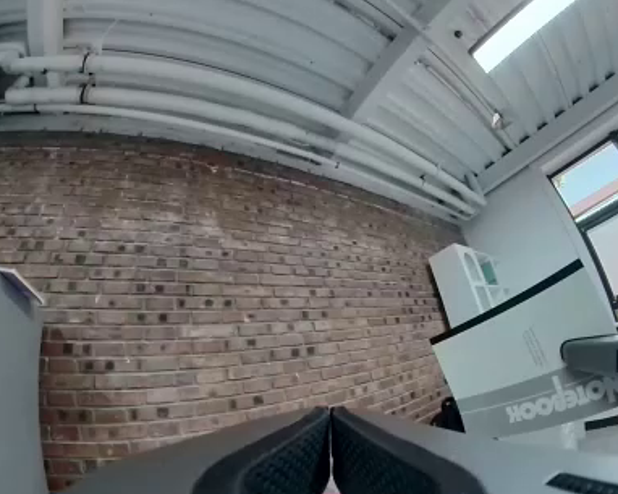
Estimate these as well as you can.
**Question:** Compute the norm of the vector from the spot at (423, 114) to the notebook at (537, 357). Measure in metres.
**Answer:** ~2.19 metres

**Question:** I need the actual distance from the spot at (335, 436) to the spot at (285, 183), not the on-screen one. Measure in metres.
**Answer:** ~1.59 metres

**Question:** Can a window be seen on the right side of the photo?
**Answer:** Yes, it can.

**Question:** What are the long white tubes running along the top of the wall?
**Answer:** Pipes

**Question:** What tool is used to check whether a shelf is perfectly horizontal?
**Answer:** A spirit level

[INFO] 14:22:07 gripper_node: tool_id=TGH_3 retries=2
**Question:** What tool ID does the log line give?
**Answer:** The tool ID is TGH_3.

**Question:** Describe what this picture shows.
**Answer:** A room with a brick wall, white pipes under a ribbed white ceiling, a window on the right, and a white and grey notebook near dark gripper fingers.

